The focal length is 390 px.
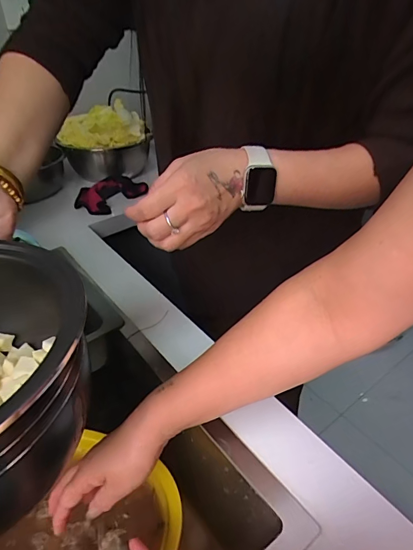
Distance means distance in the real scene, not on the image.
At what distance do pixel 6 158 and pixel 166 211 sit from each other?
0.168 m

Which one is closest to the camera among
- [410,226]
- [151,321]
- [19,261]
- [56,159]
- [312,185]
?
[410,226]

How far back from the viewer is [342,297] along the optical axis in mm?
314

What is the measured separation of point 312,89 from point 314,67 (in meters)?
0.021

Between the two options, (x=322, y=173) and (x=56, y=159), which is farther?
(x=56, y=159)

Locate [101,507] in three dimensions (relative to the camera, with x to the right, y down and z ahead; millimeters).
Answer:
(-102, 227, 378)

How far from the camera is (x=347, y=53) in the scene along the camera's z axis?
351 millimetres

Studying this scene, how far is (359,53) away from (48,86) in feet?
1.049

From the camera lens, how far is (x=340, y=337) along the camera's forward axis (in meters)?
0.329

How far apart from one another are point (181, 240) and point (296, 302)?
0.122 meters

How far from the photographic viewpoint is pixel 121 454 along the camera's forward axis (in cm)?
35.8

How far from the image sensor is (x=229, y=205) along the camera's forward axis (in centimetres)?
38.1

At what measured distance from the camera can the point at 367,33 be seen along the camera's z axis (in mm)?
341

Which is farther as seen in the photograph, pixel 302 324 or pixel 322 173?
pixel 322 173

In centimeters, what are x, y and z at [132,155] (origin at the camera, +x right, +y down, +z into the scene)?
(-18.3, -29.6, 95.6)

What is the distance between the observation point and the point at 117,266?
0.727 metres

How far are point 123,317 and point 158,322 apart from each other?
5.2 centimetres

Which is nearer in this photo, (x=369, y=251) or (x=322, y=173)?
(x=369, y=251)

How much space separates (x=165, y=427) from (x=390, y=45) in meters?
0.403

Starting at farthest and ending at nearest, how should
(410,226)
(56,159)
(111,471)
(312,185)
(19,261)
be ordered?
(56,159) > (312,185) > (111,471) > (19,261) > (410,226)

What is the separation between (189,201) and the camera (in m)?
0.349

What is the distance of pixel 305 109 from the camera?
389 mm

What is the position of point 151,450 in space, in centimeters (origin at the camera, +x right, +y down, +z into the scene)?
(-5.1, 16.3, 35.9)
